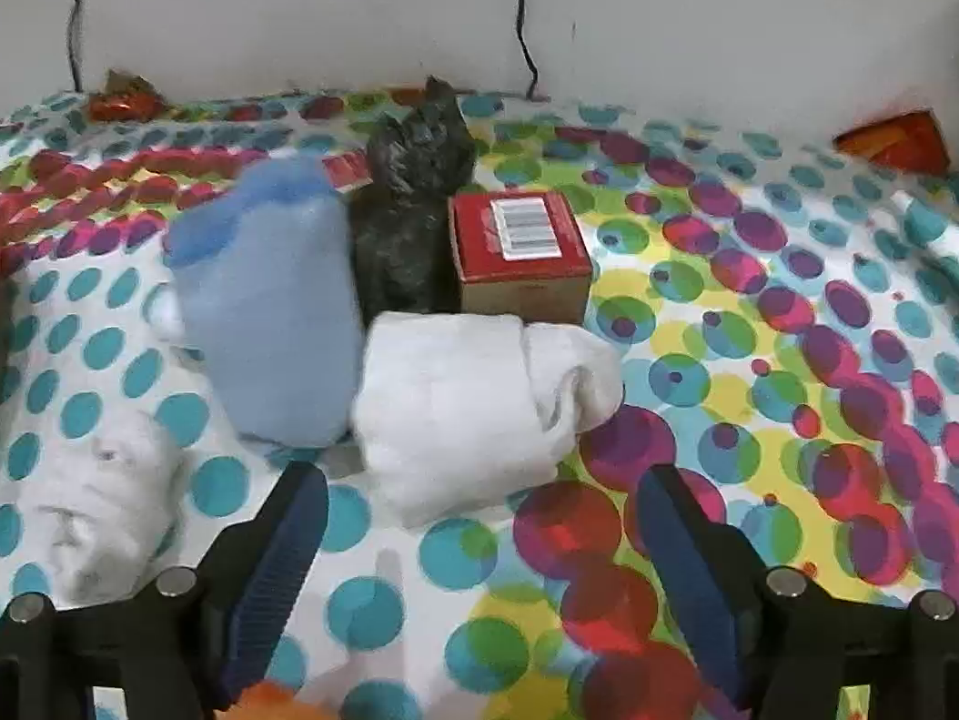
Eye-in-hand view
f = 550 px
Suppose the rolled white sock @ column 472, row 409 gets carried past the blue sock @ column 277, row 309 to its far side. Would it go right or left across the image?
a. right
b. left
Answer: b
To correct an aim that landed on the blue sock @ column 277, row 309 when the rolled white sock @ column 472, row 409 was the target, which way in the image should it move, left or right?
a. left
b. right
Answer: b
